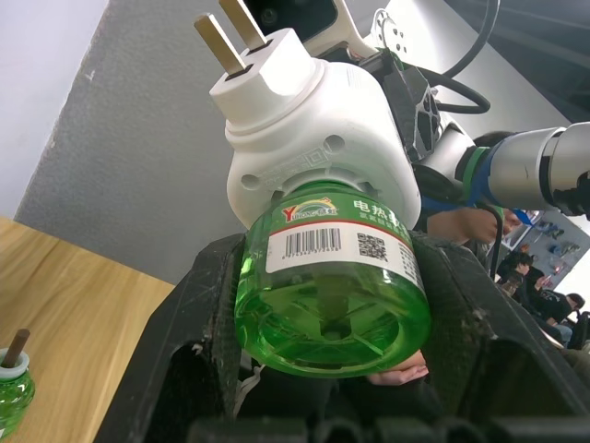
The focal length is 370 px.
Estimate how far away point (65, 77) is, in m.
0.529
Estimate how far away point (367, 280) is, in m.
0.066
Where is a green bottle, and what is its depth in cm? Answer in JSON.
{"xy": [330, 302], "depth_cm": 7.0}
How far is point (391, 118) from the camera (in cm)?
11.1
